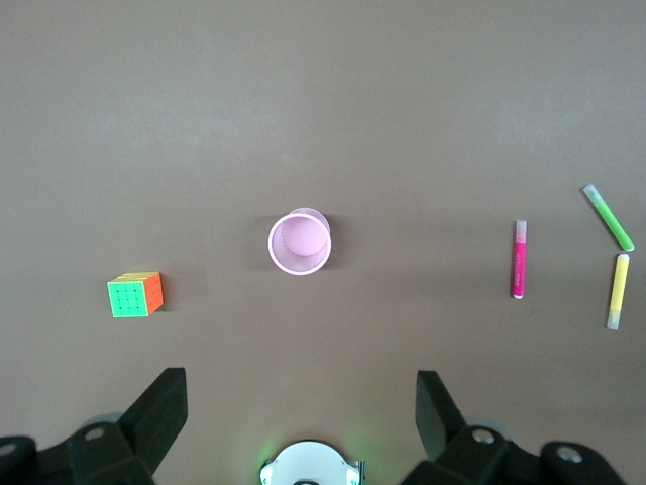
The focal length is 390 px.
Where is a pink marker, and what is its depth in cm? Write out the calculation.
Location: (521, 224)
Endpoints: (518, 298), (521, 220)
Size in pixels = √((521 - 518)² + (298 - 220)²) = 78 px
Real size ≈ 13.1 cm
Distance = focal length · real size / size in pixels = 390 · 13.1 / 78 = 65.5 cm
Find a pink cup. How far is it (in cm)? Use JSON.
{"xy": [299, 237], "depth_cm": 64.7}
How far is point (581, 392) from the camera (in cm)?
69.8
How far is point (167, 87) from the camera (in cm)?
61.5
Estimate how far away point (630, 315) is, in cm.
66.8
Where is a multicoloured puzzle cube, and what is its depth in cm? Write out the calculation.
Location: (135, 292)
Endpoints: (133, 272), (137, 316)
Size in pixels = √((137 - 133)² + (316 - 272)²) = 44 px
Real size ≈ 7.5 cm
Distance = focal length · real size / size in pixels = 390 · 7.5 / 44 = 66.5 cm
